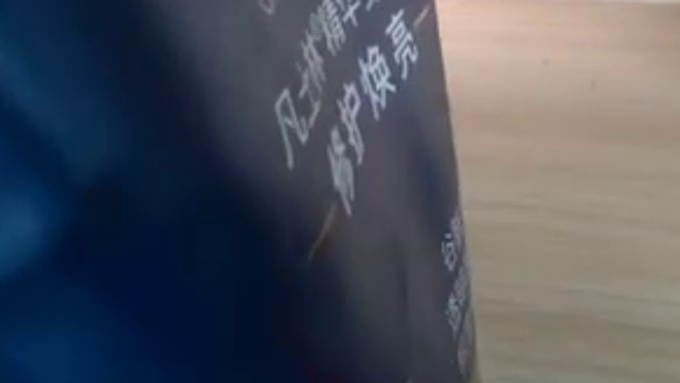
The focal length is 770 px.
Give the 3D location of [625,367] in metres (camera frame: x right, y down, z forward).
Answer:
(0.075, 0.047, 0.197)

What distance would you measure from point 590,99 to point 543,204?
0.07m

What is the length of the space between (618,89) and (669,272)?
10.7cm

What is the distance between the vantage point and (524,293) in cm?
22.2

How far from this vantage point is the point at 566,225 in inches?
9.57

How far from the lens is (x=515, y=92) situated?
0.31m

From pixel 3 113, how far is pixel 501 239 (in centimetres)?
21.1

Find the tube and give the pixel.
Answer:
(220, 150)

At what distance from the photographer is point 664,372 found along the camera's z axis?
0.637 feet

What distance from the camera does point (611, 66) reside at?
319mm

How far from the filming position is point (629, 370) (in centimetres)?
19.6

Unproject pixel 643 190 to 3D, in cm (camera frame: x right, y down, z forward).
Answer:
(10.2, 0.0, 25.2)

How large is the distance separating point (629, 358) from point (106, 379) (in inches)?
6.95

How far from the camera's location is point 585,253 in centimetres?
23.2

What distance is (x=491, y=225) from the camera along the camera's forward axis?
24.8 cm
